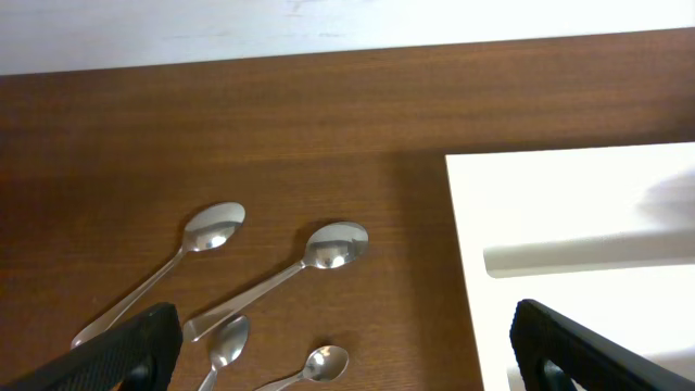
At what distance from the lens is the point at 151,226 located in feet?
1.153

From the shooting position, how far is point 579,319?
1.021 ft

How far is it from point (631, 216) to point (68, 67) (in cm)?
66.1

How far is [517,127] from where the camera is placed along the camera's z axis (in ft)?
1.298

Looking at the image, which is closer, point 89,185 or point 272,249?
point 272,249

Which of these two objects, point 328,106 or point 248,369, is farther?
point 328,106

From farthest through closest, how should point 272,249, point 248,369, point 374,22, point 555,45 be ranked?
point 555,45, point 374,22, point 272,249, point 248,369

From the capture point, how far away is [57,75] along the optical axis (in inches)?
17.00

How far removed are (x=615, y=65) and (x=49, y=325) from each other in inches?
26.42

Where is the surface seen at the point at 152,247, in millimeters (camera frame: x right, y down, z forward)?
(-192, 50, 343)

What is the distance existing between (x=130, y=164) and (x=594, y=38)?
0.583 metres

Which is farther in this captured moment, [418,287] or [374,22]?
[374,22]

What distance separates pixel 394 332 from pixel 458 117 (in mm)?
244

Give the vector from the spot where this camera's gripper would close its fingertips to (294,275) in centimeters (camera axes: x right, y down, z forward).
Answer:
(-5.0, 4.0, 23.6)

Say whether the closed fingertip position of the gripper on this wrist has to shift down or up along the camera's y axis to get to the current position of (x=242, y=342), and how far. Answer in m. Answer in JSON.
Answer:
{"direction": "down", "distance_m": 0.094}

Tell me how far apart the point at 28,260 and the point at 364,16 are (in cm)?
43.0

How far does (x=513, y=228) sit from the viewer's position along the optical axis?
34.7 cm

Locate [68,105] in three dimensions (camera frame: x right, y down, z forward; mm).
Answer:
(-331, -107, 413)

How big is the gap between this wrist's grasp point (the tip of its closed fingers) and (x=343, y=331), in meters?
0.233

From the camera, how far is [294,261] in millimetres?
337

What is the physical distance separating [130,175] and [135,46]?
0.161m

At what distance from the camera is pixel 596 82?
0.421 metres

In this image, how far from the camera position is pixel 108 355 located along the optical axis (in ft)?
0.224

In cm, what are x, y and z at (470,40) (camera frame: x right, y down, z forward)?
(15.6, -19.9, 44.7)

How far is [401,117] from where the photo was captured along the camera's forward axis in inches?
15.84

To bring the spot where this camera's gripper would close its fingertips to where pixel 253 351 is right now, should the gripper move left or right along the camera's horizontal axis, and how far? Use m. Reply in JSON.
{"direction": "left", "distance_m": 0.082}

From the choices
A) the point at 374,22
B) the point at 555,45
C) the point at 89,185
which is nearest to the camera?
the point at 89,185
